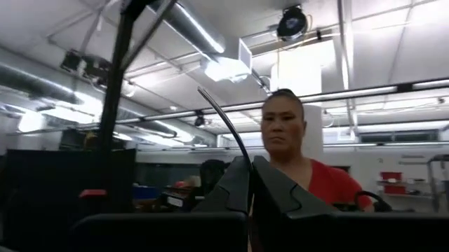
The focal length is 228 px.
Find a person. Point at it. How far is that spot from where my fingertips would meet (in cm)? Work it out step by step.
Where the fingertips would meet: at (247, 168), depth ≈ 11.0 cm
Person: at (295, 150), depth ≈ 65.9 cm
Ahead = object depth - fingertip depth = 65.9 - 11.0 = 54.9 cm
Right of the fingertips ≈ 18.9 cm
Down from the fingertips ≈ 4.7 cm
Straight-line distance = sqrt(ahead^2 + right^2 + down^2) = sqrt(54.9^2 + 18.9^2 + 4.7^2) = 58.3 cm
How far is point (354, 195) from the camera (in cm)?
61.0
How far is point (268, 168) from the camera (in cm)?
8.9
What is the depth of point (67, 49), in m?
3.140
